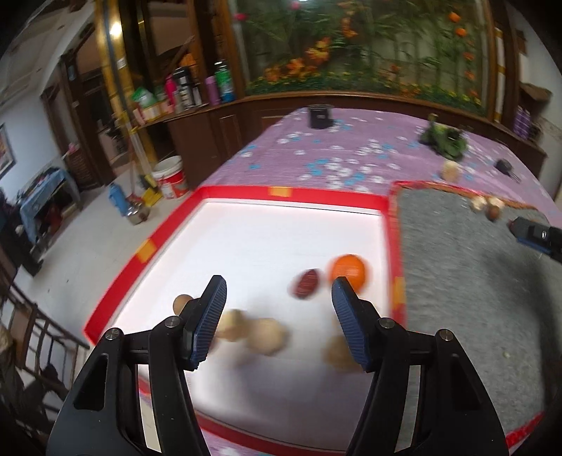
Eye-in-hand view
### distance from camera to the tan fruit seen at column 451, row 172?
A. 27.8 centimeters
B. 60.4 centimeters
A

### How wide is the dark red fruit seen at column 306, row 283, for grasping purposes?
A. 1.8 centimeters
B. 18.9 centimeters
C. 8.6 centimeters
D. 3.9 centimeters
A

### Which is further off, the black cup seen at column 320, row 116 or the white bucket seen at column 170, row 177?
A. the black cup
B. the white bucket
B

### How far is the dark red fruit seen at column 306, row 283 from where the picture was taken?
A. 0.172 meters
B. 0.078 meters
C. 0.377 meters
A

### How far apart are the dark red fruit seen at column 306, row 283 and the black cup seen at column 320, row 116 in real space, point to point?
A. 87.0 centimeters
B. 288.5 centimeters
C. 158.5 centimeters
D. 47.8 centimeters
D

